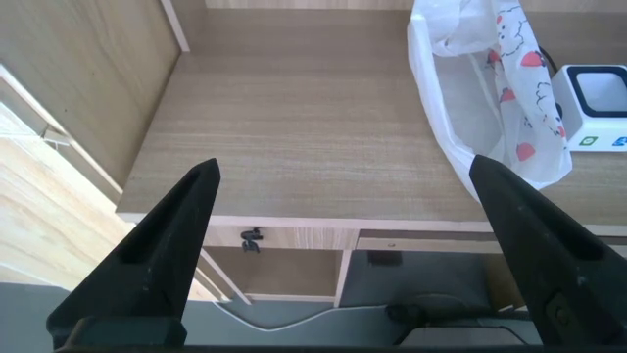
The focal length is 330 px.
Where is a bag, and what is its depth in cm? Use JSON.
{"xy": [491, 99], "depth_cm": 52.9}
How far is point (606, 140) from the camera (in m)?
0.458
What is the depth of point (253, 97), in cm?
53.3
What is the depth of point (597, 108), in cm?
44.4
